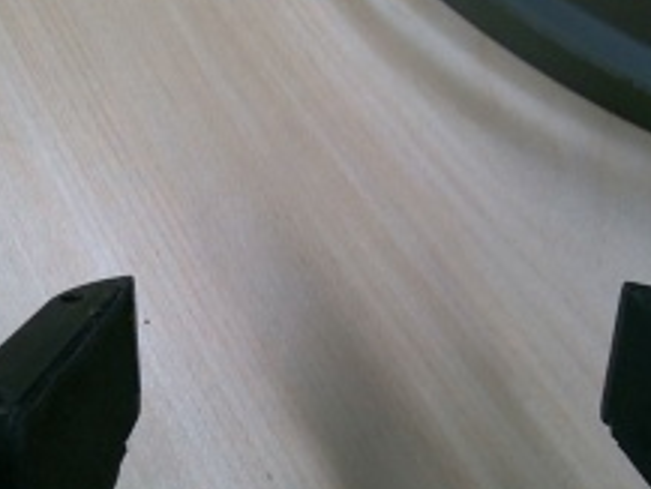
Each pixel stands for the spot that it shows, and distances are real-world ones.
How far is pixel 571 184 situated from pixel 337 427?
2.89 inches

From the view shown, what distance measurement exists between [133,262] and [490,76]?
92 millimetres

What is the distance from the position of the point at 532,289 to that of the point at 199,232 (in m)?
0.07

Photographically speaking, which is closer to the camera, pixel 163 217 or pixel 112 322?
pixel 112 322

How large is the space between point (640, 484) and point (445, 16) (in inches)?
4.34

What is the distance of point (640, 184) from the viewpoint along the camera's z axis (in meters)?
0.14

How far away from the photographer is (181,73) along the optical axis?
15.8 centimetres

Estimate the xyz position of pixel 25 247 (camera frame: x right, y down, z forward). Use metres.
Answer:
(-0.072, 0.001, 0.154)

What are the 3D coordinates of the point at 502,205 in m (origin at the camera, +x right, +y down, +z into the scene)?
(0.039, -0.008, 0.145)

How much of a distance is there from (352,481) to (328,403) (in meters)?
0.02

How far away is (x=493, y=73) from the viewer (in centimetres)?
15.0

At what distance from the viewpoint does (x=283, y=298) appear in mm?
146

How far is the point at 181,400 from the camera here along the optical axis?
144 millimetres

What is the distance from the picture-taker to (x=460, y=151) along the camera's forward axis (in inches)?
5.82

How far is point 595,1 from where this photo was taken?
0.12 meters

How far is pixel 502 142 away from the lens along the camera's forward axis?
14.7 centimetres

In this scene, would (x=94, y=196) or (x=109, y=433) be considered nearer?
(x=109, y=433)

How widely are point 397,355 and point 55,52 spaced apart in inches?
4.40

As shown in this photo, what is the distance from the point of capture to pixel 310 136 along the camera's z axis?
0.498 feet

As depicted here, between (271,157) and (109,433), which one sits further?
(271,157)

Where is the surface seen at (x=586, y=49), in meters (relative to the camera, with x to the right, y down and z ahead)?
(0.053, -0.039, 0.134)
